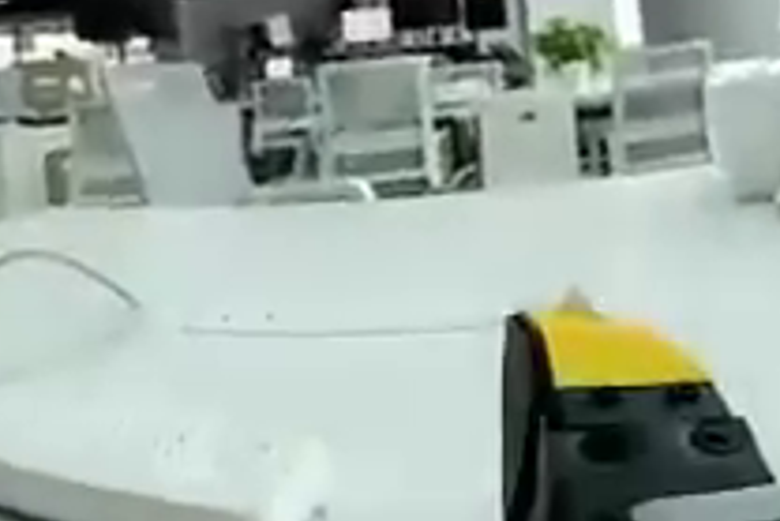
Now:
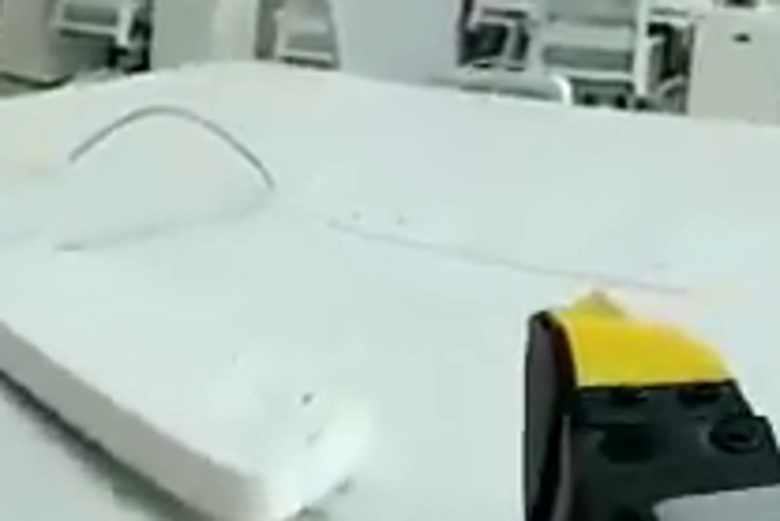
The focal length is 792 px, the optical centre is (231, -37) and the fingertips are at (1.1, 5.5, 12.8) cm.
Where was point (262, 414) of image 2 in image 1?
[227, 471]
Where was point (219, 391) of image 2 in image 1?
[189, 457]
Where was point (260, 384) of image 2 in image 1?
[216, 447]
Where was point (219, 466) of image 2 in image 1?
[211, 510]
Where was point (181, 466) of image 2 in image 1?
out of view
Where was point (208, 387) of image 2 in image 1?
[177, 457]
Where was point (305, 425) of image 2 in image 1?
[275, 465]
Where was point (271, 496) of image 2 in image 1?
out of view
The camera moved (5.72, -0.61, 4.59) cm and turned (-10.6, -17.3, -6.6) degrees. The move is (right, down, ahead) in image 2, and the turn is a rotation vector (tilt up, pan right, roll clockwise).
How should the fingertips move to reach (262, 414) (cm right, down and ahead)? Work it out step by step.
In image 1: (227, 471)
Lens distortion: too large to triangulate
Estimated depth ≈ 24.5 cm
Right of the camera ≈ 1.1 cm
Down from the camera ≈ 15.8 cm
From the fingertips = (right, down, depth) - fingertips = (1.1, 15.8, 24.5) - (1.1, 5.5, 12.8) = (0.0, 10.3, 11.7) cm
Would closing now pinch that exact spot? no
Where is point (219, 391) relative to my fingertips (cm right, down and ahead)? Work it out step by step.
In image 1: (189, 457)
Lens distortion: too large to triangulate
Estimated depth ≈ 25.9 cm
Right of the camera ≈ -0.4 cm
Down from the camera ≈ 15.7 cm
From the fingertips = (right, down, depth) - fingertips = (-0.4, 15.7, 25.9) - (1.1, 5.5, 12.8) = (-1.5, 10.2, 13.1) cm
Would closing now pinch that exact spot? no
